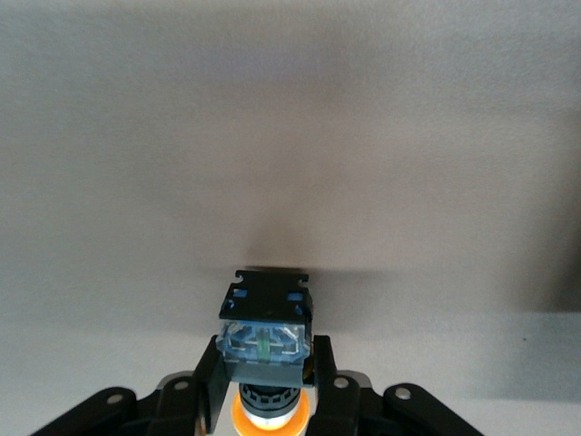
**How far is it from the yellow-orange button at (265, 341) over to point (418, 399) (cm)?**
Roughly 5.5 cm

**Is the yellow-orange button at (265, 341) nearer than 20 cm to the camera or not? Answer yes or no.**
Yes

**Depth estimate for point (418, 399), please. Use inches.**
Roughly 4.1 in

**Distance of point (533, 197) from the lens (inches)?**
Roughly 5.3 in

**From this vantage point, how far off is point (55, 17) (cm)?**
Roughly 10.8 cm

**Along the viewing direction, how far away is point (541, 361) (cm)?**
Roughly 18.3 cm

